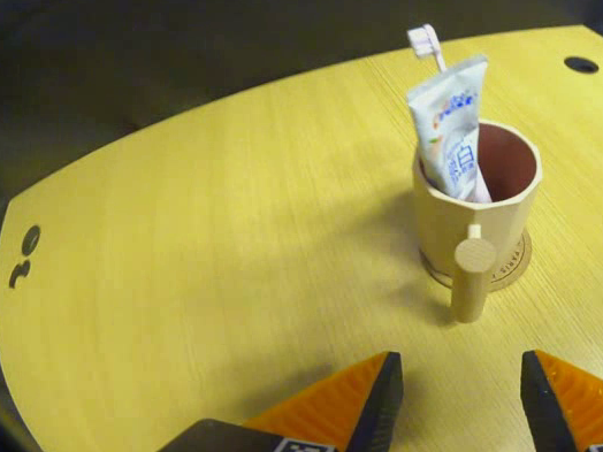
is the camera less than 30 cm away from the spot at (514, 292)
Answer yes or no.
Yes
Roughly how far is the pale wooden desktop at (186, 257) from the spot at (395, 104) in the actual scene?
I'd say 28.5 cm.
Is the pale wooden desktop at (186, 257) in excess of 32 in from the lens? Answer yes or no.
No
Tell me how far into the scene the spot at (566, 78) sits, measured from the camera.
Somewhere near 35.1 cm.
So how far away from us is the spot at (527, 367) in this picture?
I'd say 11.1 cm.
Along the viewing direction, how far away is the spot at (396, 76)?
I'd estimate 41.5 cm.
